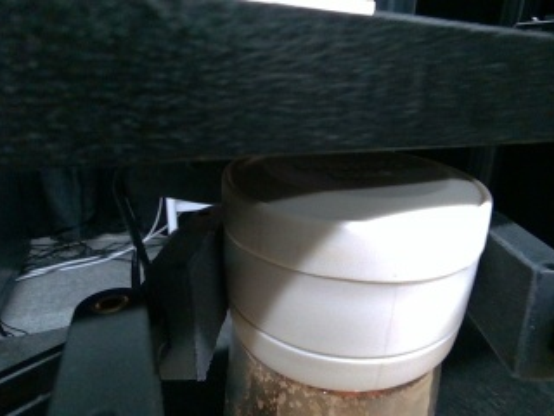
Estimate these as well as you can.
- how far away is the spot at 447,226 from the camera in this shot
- 6.5 centimetres.
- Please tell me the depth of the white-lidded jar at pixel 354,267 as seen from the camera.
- 6.3 centimetres.
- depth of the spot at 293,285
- 6.8 centimetres.
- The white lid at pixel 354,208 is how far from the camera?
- 6.6 centimetres.
